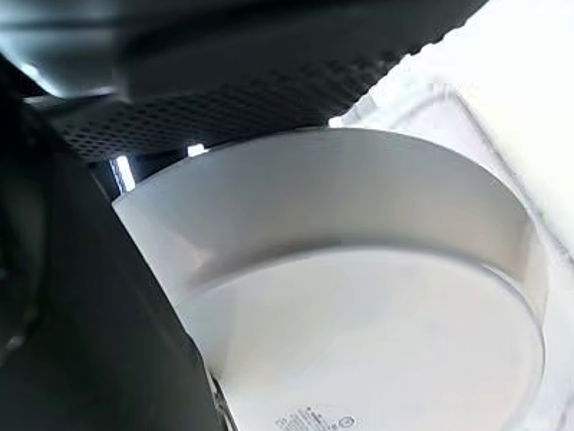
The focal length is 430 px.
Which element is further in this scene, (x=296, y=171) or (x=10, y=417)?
(x=296, y=171)

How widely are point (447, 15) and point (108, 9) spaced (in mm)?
41

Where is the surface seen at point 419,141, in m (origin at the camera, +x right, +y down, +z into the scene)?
(0.030, -0.016, 0.098)

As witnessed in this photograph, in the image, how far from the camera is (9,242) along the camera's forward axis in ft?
0.133

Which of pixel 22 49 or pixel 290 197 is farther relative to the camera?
pixel 290 197

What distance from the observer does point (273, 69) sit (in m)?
0.058

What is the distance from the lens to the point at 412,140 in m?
0.097

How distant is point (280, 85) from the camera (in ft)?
0.211

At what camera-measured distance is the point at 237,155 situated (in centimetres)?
8.8

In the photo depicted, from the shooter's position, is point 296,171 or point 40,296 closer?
point 40,296

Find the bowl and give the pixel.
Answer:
[382,367]

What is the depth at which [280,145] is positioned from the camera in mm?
88

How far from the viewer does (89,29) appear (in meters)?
0.046

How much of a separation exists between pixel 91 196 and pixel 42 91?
14mm

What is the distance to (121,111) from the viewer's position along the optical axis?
2.56 inches

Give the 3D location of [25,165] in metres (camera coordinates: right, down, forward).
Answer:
(-0.026, -0.005, 0.044)

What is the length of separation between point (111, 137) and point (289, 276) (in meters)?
0.039
